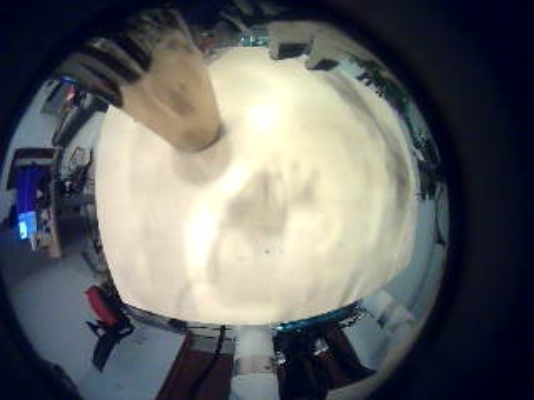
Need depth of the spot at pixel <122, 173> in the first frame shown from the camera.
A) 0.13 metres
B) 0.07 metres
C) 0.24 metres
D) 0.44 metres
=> C)
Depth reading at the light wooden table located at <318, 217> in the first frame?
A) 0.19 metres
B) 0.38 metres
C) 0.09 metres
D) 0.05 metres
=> A)
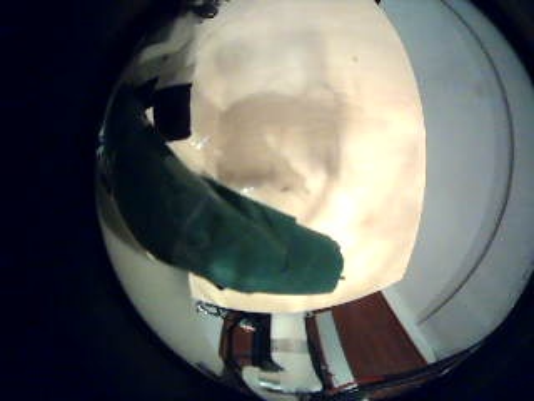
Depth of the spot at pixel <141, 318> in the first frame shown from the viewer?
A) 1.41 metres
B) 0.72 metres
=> A)
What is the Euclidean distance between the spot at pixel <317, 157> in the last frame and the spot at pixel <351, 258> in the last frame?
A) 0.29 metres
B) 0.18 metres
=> B)
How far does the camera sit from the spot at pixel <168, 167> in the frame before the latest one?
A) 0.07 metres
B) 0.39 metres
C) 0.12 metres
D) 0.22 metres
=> D)
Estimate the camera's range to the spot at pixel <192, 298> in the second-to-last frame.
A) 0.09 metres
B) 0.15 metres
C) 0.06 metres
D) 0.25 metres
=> D)
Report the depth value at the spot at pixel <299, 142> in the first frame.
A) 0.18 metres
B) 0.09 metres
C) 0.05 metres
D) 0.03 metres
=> A)
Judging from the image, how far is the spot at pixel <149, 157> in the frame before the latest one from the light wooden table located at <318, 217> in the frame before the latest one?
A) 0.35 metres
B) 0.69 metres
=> A)
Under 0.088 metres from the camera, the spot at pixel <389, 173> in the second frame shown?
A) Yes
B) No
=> B)
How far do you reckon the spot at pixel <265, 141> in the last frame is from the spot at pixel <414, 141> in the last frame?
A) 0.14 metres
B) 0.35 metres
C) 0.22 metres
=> C)
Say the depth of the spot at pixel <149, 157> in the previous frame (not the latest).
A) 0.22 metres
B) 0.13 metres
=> A)
